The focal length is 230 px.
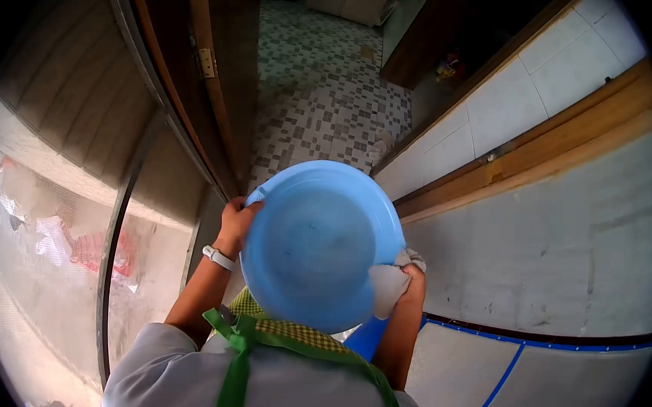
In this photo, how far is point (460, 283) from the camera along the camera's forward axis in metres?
0.573

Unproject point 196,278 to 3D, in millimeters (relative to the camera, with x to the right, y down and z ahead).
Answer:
(-213, 122, 327)

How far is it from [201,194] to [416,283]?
73.0cm

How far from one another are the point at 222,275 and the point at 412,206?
0.738 m

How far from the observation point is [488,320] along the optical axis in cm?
41.7

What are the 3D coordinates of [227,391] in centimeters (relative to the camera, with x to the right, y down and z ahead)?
(-8.8, 16.6, 14.2)

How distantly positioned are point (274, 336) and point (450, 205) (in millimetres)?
630

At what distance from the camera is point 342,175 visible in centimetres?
54.5

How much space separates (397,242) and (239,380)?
45.4 centimetres

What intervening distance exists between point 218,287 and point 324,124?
1.434 metres

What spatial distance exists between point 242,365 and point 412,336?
32.2cm

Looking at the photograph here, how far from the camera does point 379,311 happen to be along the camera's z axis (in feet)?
1.454

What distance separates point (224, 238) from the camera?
35.6 centimetres

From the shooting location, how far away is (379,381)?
0.230 meters

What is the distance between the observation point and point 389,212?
55.7 centimetres

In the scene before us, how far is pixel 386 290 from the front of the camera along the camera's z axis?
45.0 cm

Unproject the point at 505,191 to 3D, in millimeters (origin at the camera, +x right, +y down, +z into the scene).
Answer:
(458, -36, 466)

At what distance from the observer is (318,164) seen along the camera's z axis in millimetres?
533
